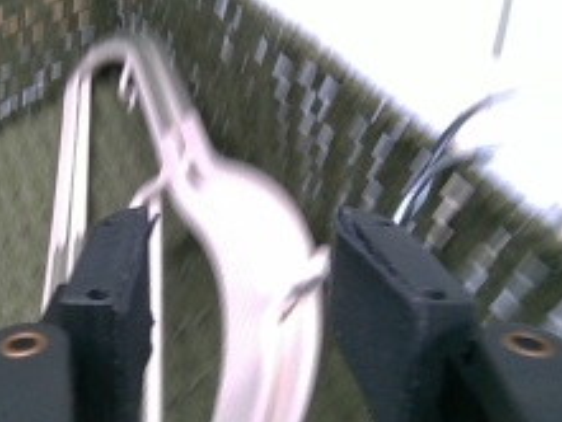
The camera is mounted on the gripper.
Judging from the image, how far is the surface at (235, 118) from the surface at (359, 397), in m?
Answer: 0.133
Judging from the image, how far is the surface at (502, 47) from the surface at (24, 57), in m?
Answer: 0.280
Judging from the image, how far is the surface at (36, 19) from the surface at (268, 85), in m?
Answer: 0.166
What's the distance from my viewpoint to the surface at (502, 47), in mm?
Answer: 352
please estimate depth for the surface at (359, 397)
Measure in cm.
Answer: 23.3
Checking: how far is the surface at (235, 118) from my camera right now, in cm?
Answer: 25.7
